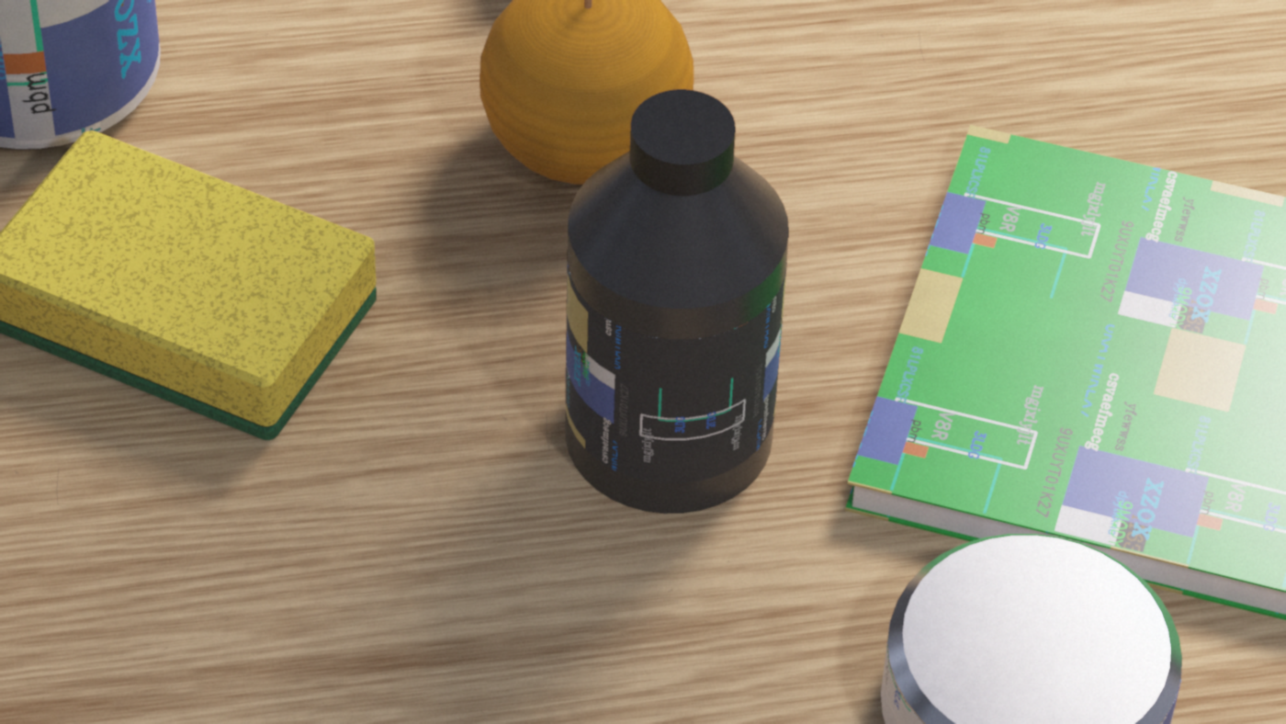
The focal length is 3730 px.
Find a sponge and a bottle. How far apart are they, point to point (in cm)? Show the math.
Sponge: at (182, 284), depth ≈ 116.4 cm
Bottle: at (674, 312), depth ≈ 107.5 cm
Gap in the image plane ≈ 15.3 cm
Depth gap = 116.4 - 107.5 = 8.9 cm
Straight-line distance = √(gap in the image plane² + depth gap²) = √(15.3² + 8.9²) = 17.7 cm
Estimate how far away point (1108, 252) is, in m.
1.203
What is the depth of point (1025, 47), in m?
1.283
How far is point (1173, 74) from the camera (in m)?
1.276
